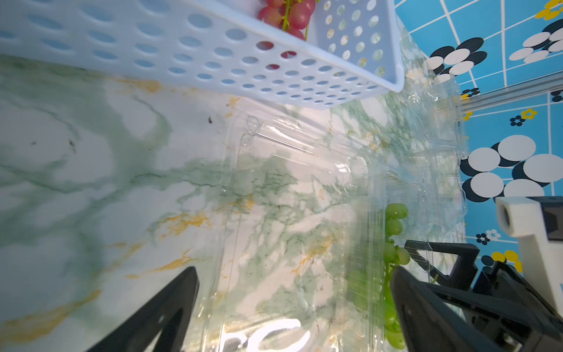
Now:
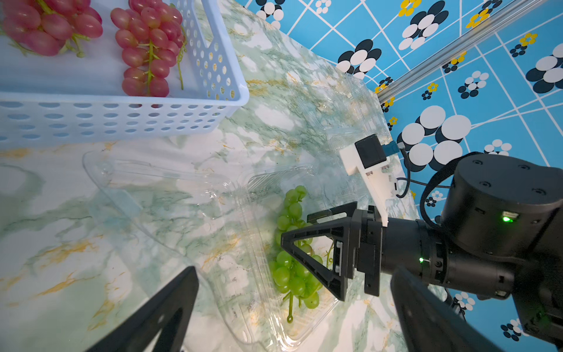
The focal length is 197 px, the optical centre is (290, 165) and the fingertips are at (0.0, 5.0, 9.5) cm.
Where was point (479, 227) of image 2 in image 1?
out of view
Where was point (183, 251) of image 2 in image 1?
[284, 246]
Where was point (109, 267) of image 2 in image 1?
[221, 251]
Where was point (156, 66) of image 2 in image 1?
[297, 12]
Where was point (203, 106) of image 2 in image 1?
[362, 80]
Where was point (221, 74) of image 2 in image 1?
[367, 42]
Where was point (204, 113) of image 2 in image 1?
[350, 89]
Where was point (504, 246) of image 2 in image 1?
out of view
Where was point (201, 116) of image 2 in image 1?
[341, 92]
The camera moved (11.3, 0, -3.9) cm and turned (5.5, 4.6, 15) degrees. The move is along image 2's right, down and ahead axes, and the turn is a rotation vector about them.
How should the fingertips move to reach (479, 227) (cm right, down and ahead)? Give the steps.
Same point in image 1: out of view, so can't triangulate
Estimated depth ~ 14.9 cm
Right of the camera ~ 14.2 cm
Down from the camera ~ 4.4 cm
Offset = (right, down, depth) - fingertips = (14.2, 4.4, 14.9) - (0.0, 5.0, 9.5) = (14.2, -0.6, 5.4) cm
Would closing now pinch that exact spot? no
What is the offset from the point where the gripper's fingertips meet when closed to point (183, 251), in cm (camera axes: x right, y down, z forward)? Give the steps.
Same point in image 1: (284, 246)
Lens distortion: small
Without the rotation = (284, 246) rotated by (-5.5, -4.6, -15) degrees = (292, 270)
Shift in x = 292 - 183 = 109 px
Pixels from centre = 292 - 290 = 2 px
Depth = (focal length * move right - pixels from centre * move ahead) / shift = (197 * 11.3 - 2 * (-3.9)) / 109 = (2226.1 - (-7.8)) / 109 = 2233.9 / 109 = 20.5 cm
Right of the camera ~ -11.2 cm
Down from the camera ~ 8.4 cm
Offset = (right, down, depth) - fingertips = (-11.2, 8.4, 20.5) - (0.0, 5.0, 9.5) = (-11.2, 3.4, 11.0) cm
Would closing now pinch that exact spot? no
